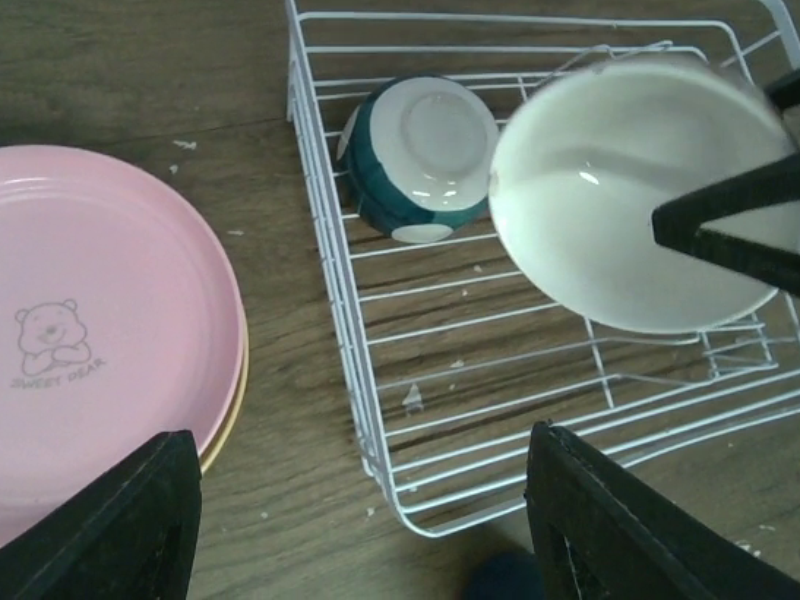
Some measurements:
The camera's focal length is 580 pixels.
L/R of the pink plate located at (66, 313) w.r.t. gripper: left
lateral correction for the dish rack located at (459, 354): right
the pink plate located at (66, 313) forward separation from fingertips along the gripper's pointing direction: 20 cm
camera range to the dish rack located at (459, 354): 42 cm
